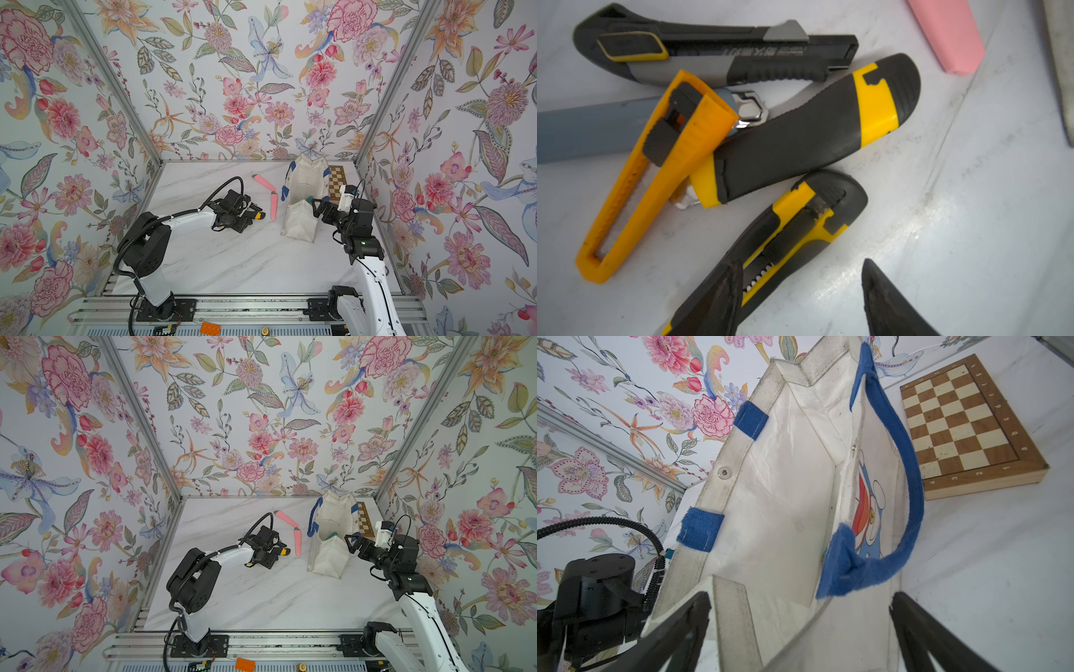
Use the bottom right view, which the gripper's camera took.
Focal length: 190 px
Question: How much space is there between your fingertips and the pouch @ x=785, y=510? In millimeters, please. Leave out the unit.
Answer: 184

